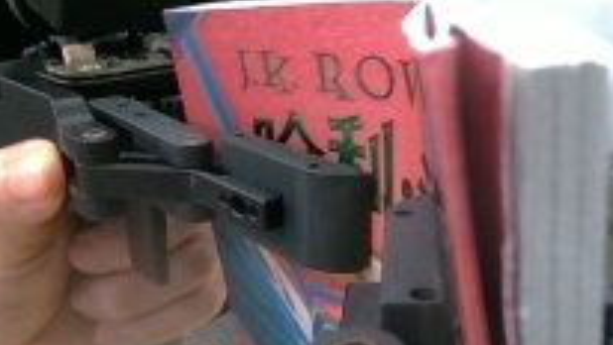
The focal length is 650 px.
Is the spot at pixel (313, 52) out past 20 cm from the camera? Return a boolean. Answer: False
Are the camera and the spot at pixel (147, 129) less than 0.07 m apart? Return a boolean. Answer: False
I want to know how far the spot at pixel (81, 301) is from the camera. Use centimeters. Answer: 23.0 cm.
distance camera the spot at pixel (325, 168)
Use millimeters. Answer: 135 mm.
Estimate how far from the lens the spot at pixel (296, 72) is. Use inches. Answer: 5.9 in.
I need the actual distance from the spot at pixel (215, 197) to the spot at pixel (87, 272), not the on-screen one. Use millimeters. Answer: 93 mm.
